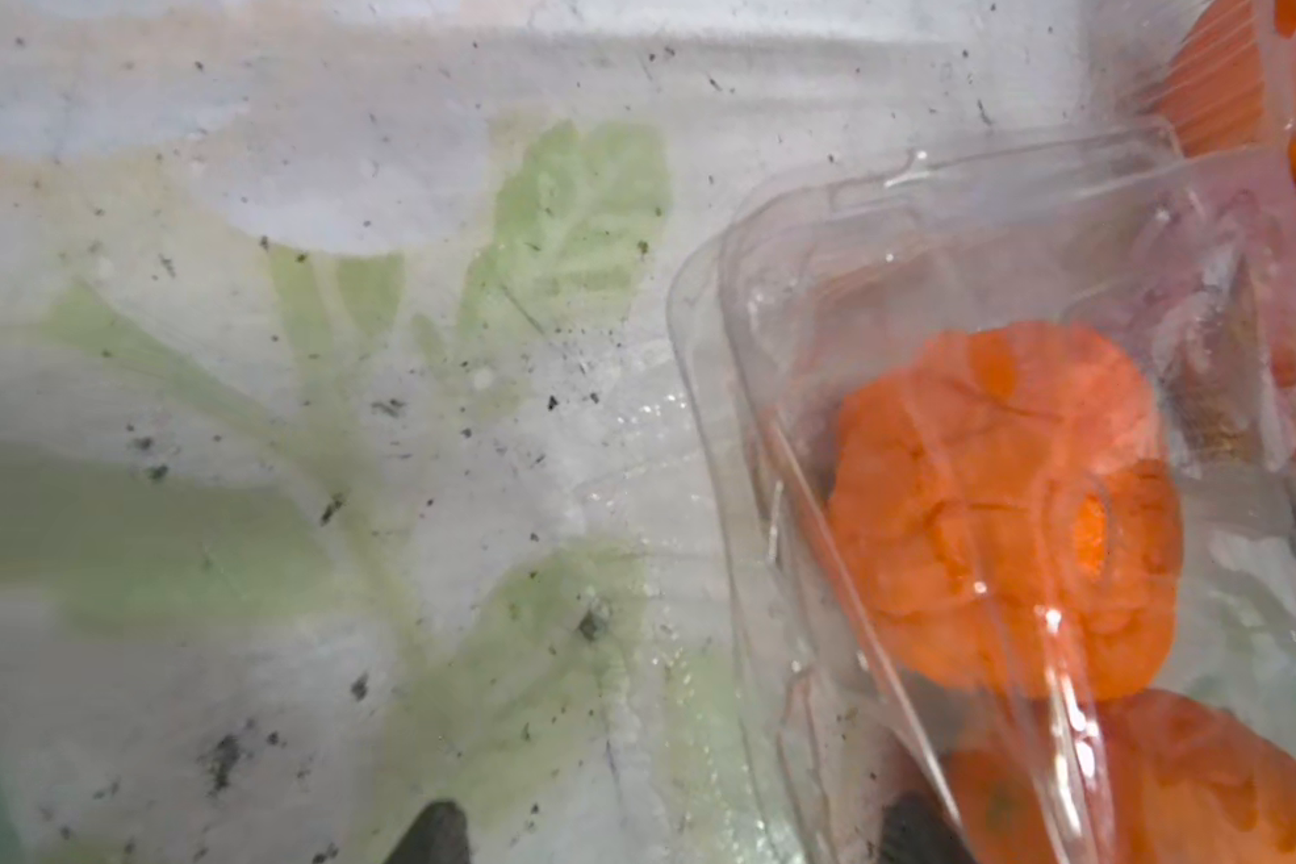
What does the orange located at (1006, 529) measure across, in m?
0.056 m
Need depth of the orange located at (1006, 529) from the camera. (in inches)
5.2 in
